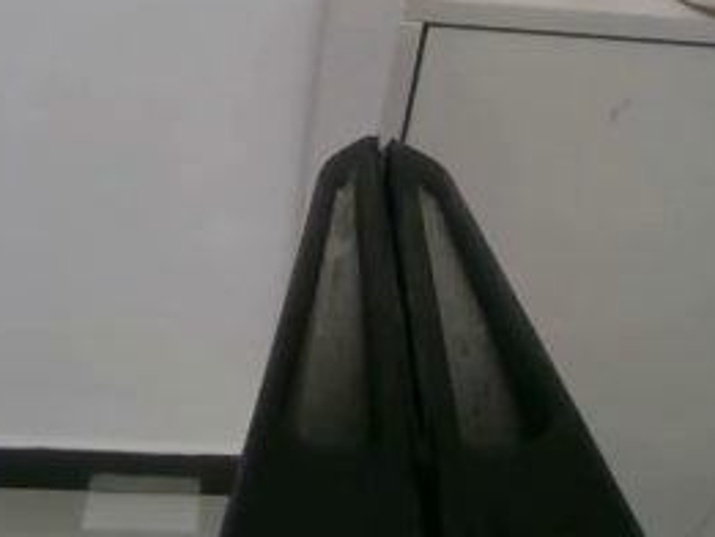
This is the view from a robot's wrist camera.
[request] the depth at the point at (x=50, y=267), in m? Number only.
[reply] 0.817
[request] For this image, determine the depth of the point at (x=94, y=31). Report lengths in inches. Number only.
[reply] 26.0
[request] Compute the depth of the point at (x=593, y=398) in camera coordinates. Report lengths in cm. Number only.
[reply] 53.0
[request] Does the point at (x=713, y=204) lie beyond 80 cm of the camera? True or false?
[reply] false
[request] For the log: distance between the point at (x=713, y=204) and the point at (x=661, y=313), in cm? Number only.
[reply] 7.6
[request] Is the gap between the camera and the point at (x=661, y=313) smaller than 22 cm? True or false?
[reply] false
